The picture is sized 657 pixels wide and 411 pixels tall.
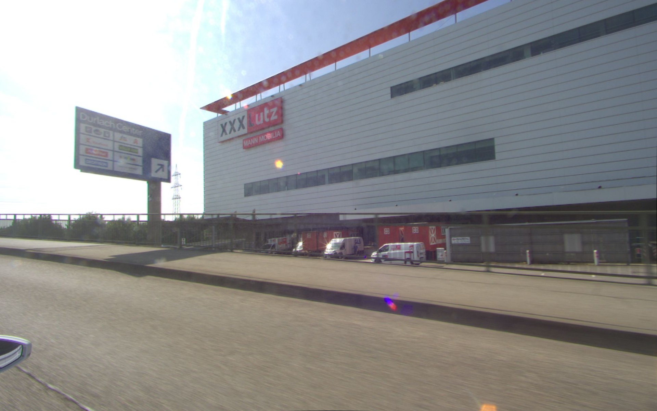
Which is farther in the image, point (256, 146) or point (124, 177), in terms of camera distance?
point (256, 146)

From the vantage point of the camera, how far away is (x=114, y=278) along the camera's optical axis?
7.53 m

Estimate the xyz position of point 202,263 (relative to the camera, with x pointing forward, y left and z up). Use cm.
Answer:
(837, 315, -124)

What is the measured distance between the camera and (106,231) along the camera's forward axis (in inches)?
561

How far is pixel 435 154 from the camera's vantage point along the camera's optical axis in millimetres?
43534

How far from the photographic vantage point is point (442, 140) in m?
42.0

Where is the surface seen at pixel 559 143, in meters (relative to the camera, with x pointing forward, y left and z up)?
(34.72, -23.87, 6.78)

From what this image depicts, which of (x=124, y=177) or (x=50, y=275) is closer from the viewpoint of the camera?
(x=50, y=275)

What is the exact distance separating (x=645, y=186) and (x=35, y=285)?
37649 millimetres

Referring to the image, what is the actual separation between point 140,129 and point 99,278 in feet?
23.9

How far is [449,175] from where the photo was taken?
41335mm

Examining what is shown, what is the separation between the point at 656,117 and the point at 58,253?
4406 centimetres

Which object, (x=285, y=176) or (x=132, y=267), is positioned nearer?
(x=132, y=267)

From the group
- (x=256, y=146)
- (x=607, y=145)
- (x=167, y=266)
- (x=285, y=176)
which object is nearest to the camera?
(x=167, y=266)

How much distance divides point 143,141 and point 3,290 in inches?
304

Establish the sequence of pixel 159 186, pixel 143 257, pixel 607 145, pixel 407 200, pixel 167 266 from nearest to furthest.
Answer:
pixel 167 266 < pixel 143 257 < pixel 159 186 < pixel 607 145 < pixel 407 200

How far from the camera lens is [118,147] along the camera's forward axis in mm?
12108

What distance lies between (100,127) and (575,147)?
131 ft

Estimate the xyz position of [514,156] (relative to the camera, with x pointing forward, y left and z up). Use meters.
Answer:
(37.22, -20.52, 5.94)

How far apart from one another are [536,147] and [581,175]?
4985mm

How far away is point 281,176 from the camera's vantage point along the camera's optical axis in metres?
58.5

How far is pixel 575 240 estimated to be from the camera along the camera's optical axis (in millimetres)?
24382

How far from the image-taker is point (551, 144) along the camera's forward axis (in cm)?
3519
